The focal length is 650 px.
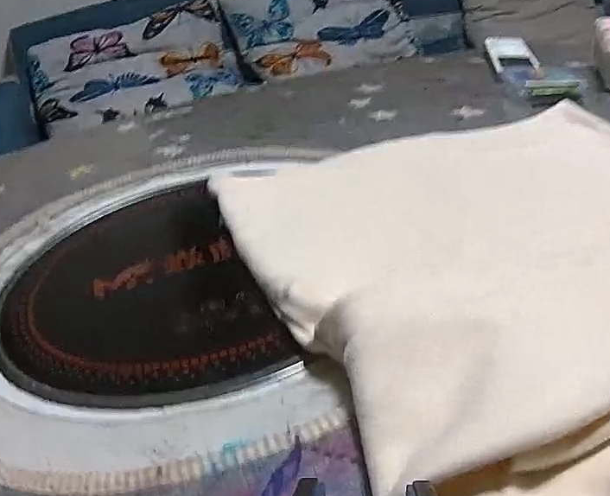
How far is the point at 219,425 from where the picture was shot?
22.9 centimetres

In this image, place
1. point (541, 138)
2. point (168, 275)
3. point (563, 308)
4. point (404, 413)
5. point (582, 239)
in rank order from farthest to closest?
point (541, 138) → point (168, 275) → point (582, 239) → point (563, 308) → point (404, 413)

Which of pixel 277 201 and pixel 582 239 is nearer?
pixel 582 239

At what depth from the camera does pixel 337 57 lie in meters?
2.004

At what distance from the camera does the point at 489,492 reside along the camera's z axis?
17.0cm

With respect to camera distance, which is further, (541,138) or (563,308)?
(541,138)

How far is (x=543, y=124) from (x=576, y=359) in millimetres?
294

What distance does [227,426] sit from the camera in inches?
8.97

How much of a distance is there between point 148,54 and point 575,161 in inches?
66.56

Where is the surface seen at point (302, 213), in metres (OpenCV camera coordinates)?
(-0.001, -0.020, 0.361)

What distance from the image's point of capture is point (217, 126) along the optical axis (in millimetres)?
550

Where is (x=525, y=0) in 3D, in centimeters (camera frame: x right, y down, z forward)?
(80.2, -95.9, 220.7)

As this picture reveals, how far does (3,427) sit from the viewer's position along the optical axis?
0.243 meters

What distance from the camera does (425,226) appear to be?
0.331 metres

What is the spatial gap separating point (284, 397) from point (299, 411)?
0.45 inches

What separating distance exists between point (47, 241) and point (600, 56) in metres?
0.503

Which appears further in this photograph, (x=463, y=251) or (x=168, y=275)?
(x=168, y=275)

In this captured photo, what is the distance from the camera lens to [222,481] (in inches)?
7.97

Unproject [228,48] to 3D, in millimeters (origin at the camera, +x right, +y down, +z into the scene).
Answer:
(-254, -650, 2017)

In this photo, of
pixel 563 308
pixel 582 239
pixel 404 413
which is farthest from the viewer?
pixel 582 239

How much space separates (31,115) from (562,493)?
1856 mm

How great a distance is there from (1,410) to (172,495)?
0.106 metres

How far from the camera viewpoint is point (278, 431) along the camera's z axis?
22.0cm
